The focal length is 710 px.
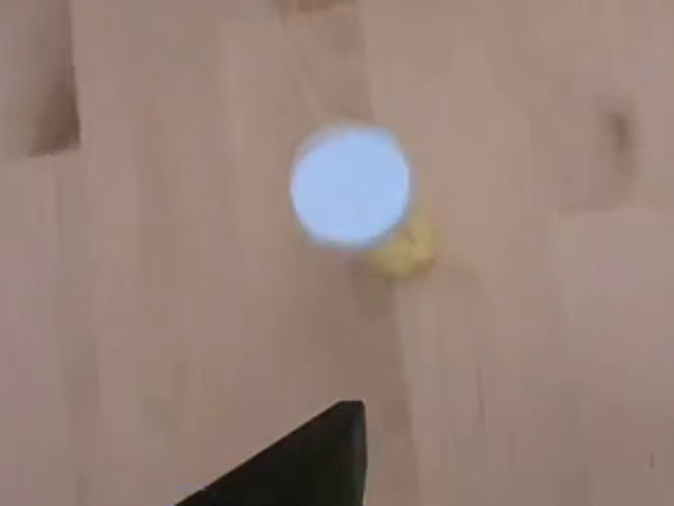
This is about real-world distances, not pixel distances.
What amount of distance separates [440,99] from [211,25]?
3.08 inches

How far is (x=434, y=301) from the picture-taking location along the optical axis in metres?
0.205

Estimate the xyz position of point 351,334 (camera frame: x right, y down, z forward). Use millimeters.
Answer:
(5, 24, 210)

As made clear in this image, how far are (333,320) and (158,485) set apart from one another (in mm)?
71

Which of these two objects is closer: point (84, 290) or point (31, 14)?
point (84, 290)

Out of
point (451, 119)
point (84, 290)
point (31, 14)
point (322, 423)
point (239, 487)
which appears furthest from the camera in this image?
point (31, 14)

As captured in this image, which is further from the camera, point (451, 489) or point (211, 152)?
point (211, 152)

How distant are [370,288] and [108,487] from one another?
99 millimetres

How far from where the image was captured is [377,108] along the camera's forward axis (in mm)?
220

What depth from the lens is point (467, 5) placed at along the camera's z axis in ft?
0.718

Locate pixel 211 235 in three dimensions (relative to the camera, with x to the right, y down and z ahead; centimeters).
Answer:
(-3.7, -0.5, 22.7)

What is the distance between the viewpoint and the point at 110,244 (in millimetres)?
235

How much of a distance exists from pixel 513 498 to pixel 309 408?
2.53 inches

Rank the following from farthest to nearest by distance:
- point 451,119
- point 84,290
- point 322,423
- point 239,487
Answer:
point 84,290 → point 451,119 → point 322,423 → point 239,487

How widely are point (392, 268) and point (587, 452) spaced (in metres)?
0.076

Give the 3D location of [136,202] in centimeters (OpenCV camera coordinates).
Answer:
(-6.1, -1.5, 23.5)

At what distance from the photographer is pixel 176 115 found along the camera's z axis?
237mm

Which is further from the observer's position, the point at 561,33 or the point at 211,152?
the point at 211,152

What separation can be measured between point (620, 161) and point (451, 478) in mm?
104

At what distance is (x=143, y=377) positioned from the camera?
225 millimetres

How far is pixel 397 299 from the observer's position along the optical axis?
0.684 ft

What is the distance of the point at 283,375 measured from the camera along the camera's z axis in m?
0.213

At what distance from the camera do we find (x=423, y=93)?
8.56 inches
